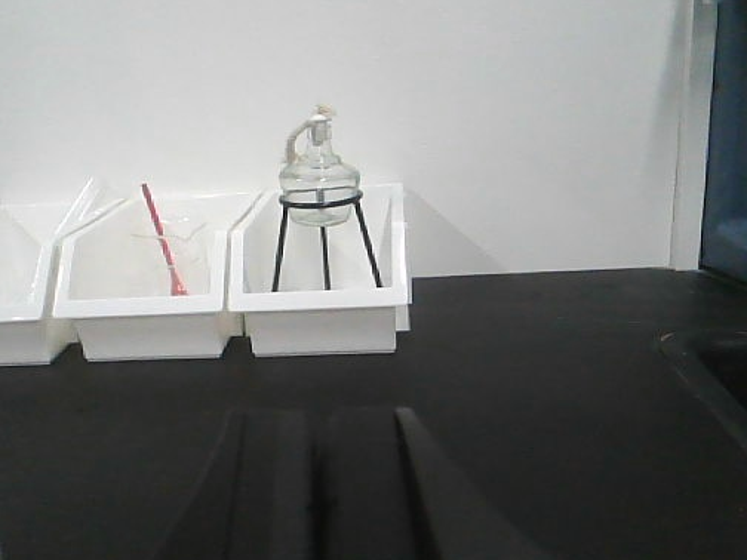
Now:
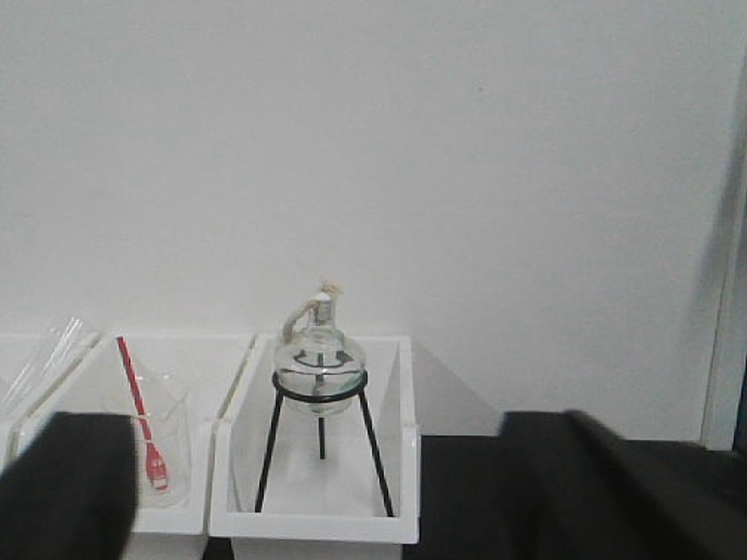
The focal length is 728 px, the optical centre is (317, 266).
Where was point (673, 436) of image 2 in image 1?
[645, 262]
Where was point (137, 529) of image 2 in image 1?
[166, 311]
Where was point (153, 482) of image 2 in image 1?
hidden
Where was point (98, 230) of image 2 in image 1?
[119, 99]
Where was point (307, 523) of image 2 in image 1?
[312, 297]
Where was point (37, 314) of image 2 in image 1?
[68, 184]
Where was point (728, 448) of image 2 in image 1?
[695, 267]
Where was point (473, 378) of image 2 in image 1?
[461, 219]
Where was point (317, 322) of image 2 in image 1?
[316, 143]
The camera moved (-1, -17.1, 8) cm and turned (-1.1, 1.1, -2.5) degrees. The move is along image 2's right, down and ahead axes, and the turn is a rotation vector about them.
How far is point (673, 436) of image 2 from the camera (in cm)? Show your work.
In image 1: (645, 262)
Lens distortion: small
Without the rotation = (645, 262) rotated by (1.1, -1.1, 2.5) degrees = (629, 262)
Shift in y = 262 - 436 = -174 px
Pixels from centre = 262 - 266 = -4 px
Depth = (focal length · move down - pixels from centre · move ahead) / shift = (728 · (-17.1) - (-4) · 8) / (-174) = (-12448.8 - (-32)) / (-174) = -12416.8 / (-174) = 71.4 cm
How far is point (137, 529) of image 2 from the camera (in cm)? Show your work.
In image 1: (166, 311)
Lens distortion: small
Without the rotation = (166, 311) rotated by (1.1, -1.1, 2.5) degrees = (150, 290)
Shift in y = 290 - 529 = -239 px
Pixels from centre = 290 - 266 = 24 px
Depth = (focal length · move down - pixels from centre · move ahead) / shift = (728 · (-17.1) - 24 · 8) / (-239) = (-12448.8 - 192) / (-239) = -12640.8 / (-239) = 52.9 cm
